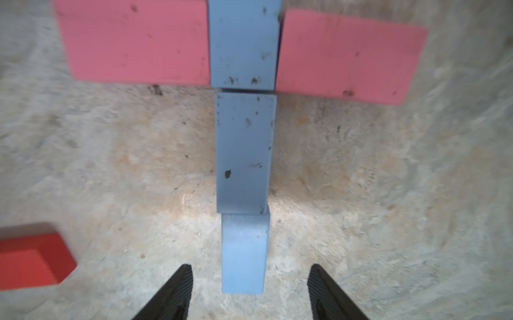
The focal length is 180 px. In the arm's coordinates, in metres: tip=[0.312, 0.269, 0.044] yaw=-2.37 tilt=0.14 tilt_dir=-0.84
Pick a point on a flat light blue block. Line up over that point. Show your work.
Flat light blue block: at (243, 255)
Going straight down, the gripper lands at: (249, 247)
Error right in the picture ~ -0.003 m
Error up in the picture ~ -0.006 m
Picture right, in the arm's axes = (cos(yaw), sin(yaw)) = (cos(-2.37), sin(-2.37)) = (-0.717, -0.697)
Picture up, in the arm's axes = (-sin(yaw), cos(yaw)) = (0.697, -0.717)
Move = error right * picture right + error up * picture up = -0.003 * (-0.717, -0.697) + (-0.006) * (0.697, -0.717) = (-0.002, 0.006) m
Target = tip + move = (0.312, 0.269) + (-0.002, 0.006) = (0.310, 0.275) m
Distance to move = sqrt((-0.002)**2 + 0.006**2) = 0.006 m
Lined up already (within 0.02 m)? 0.006 < 0.02, so yes
